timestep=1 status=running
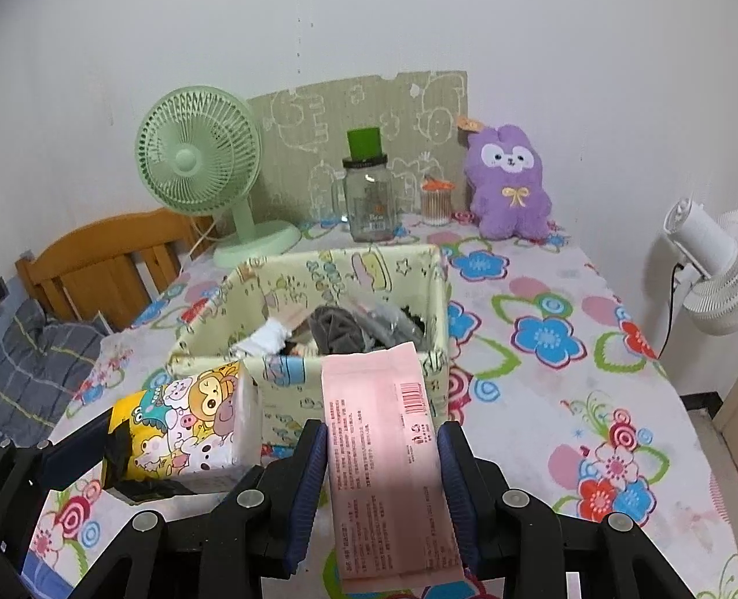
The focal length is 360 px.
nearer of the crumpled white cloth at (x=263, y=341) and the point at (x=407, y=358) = The point at (x=407, y=358).
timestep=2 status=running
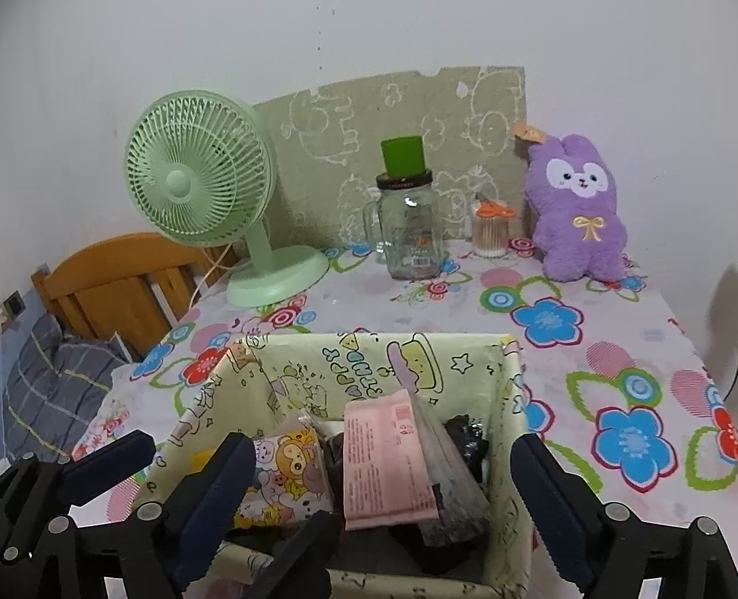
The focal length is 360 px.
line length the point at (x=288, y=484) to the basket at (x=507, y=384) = 128 mm.
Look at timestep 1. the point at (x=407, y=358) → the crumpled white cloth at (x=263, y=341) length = 179 mm.
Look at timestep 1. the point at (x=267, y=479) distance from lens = 82 mm.
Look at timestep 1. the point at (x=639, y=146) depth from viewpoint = 532 mm.
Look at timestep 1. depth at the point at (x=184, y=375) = 219 mm.
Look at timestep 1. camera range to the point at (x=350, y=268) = 335 mm.
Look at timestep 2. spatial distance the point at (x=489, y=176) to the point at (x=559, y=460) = 438 mm.
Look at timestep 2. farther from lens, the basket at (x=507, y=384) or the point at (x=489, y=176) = The point at (x=489, y=176).
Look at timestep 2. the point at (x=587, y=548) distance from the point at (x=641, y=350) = 330 mm.
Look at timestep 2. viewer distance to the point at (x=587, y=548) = 53 mm.
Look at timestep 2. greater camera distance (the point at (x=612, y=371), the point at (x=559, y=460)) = The point at (x=612, y=371).
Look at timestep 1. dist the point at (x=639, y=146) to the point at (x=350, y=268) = 676 mm.
